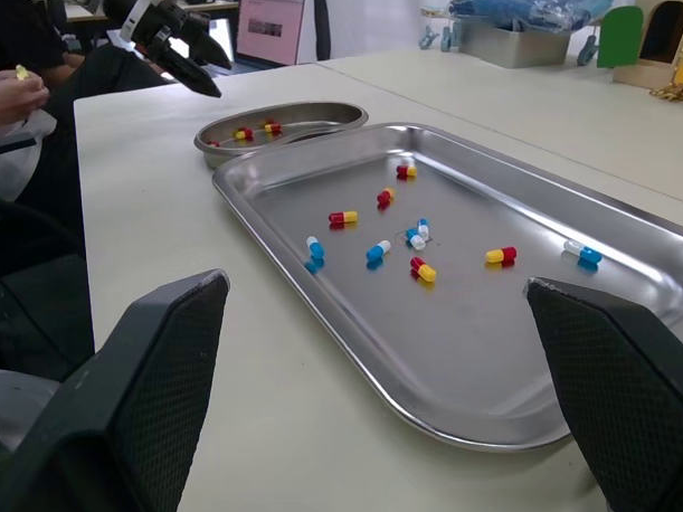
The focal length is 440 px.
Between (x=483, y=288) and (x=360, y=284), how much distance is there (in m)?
0.07

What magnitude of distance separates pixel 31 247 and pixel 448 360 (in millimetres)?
1010

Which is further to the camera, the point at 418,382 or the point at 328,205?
the point at 328,205

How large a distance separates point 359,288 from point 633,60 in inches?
21.37

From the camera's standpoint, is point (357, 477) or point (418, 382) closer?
point (357, 477)

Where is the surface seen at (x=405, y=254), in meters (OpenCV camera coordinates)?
(0.040, -0.001, 0.274)

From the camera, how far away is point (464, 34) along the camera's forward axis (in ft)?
2.47

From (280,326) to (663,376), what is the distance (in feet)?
0.60

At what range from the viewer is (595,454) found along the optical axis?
0.08 m

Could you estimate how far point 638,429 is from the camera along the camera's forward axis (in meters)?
0.07

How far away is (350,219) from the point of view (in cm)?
30.8

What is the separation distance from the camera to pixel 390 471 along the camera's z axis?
0.16m

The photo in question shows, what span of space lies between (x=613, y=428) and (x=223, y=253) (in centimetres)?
24.9

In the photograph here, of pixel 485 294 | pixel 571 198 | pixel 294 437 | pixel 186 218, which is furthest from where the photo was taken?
pixel 186 218

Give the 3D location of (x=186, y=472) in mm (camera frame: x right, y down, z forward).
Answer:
(-27, 38, 75)

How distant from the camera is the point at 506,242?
0.28 meters

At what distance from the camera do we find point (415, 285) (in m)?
0.25

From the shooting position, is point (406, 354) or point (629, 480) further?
point (406, 354)

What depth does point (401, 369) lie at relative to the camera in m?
0.20

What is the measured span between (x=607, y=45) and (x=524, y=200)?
39.8 cm

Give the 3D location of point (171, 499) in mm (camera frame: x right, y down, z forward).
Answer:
(-27, 39, 69)

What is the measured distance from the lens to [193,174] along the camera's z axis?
39.3 centimetres

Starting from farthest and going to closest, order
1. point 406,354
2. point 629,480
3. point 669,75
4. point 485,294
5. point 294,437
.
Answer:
point 669,75 > point 485,294 > point 406,354 > point 294,437 > point 629,480
